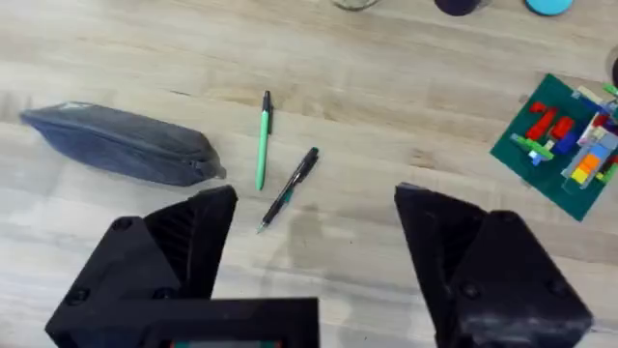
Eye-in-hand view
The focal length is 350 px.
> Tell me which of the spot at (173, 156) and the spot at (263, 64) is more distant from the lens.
the spot at (263, 64)
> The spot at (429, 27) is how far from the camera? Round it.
approximately 55 centimetres
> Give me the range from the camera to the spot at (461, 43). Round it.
approximately 55 centimetres
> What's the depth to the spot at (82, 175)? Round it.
approximately 50 centimetres
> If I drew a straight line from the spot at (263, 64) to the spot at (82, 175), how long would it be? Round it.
approximately 30 centimetres
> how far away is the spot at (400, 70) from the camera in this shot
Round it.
approximately 54 centimetres
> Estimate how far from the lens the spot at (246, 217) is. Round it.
approximately 50 centimetres
